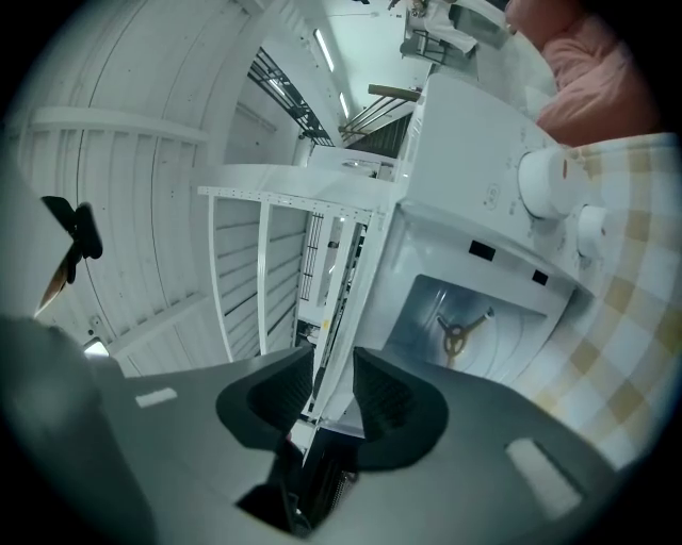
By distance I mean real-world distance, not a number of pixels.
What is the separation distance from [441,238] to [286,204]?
28.07 inches

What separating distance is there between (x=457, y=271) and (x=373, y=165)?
3155 mm

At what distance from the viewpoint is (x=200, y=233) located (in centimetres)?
152.0

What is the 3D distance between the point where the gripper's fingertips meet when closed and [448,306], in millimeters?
329

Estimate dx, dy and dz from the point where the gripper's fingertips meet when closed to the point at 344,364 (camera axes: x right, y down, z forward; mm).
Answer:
(13, 45, 45)

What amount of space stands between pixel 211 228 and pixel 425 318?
117.4 cm

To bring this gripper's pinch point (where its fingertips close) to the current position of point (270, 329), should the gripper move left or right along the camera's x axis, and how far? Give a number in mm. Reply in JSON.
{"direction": "left", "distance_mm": 525}

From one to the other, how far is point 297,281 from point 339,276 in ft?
2.70

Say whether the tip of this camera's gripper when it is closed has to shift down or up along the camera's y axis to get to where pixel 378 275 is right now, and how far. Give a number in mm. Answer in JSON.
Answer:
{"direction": "up", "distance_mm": 49}

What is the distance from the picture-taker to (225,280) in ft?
3.48

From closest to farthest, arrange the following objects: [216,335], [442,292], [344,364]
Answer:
[344,364], [442,292], [216,335]

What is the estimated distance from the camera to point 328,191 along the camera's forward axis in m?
1.02

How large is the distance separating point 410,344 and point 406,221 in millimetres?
429

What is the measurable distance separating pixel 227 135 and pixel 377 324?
2.23m

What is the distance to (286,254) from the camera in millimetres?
1092

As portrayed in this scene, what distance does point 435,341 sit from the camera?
320 millimetres

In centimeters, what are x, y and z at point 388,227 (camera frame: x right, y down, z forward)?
(3.4, -2.9, 10.6)

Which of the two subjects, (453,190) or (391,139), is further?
(391,139)

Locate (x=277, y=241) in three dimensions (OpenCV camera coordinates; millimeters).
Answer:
(-369, -171, 920)

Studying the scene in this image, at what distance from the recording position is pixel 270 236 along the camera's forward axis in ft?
2.73

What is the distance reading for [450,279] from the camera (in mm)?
107

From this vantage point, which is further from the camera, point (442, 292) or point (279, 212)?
point (279, 212)

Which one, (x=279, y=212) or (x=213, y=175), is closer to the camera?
(x=279, y=212)

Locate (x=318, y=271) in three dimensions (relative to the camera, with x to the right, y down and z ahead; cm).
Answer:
(-76.3, 8.8, 574.3)

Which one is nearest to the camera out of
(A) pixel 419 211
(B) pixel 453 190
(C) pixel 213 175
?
(B) pixel 453 190

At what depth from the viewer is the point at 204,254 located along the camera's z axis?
1627mm

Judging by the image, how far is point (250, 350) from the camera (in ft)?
5.34
